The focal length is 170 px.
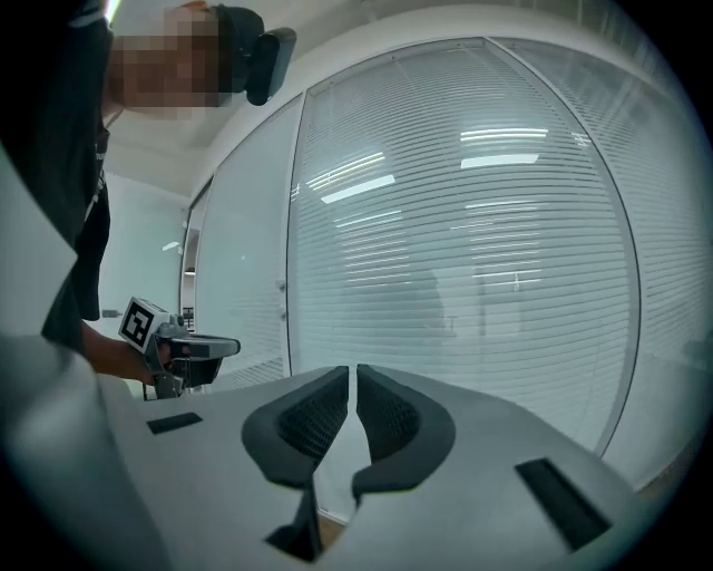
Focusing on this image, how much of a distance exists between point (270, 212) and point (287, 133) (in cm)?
50.5

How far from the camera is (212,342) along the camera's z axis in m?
0.19

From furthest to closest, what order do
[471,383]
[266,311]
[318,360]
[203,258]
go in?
[203,258] > [266,311] > [318,360] > [471,383]

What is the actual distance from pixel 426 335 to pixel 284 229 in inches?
23.58

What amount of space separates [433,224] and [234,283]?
0.91 m

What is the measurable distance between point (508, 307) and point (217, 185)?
1924 mm

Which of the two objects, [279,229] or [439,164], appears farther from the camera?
[279,229]

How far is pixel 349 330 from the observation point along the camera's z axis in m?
0.47

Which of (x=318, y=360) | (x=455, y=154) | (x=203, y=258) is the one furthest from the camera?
(x=203, y=258)

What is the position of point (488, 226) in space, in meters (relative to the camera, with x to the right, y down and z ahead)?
(0.312, -0.133, 0.327)

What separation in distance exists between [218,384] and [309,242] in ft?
3.78

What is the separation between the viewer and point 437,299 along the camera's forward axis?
375 mm

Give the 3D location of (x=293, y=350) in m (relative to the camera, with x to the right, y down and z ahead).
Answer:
(-0.222, 0.239, 0.550)

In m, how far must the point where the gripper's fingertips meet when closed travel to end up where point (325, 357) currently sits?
0.44

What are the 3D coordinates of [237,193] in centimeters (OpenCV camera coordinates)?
(-73.7, -55.7, 84.7)

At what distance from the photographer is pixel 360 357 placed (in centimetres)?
44.9

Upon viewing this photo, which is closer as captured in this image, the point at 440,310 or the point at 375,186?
the point at 440,310

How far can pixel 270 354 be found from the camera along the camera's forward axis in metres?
0.60

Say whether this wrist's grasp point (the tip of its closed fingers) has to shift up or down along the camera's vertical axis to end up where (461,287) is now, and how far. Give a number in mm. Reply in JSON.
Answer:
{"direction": "up", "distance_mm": 44}

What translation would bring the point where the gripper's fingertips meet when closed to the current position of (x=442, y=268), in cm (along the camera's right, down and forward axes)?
(21.2, -8.8, 26.6)

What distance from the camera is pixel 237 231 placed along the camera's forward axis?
783mm

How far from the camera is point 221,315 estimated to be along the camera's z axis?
31.93 inches

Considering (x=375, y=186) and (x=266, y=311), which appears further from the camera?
(x=266, y=311)

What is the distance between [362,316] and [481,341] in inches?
11.97

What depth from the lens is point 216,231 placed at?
936 millimetres

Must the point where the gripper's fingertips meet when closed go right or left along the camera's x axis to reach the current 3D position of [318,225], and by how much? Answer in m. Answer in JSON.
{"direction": "left", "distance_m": 0.122}

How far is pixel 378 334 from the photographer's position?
0.43 metres
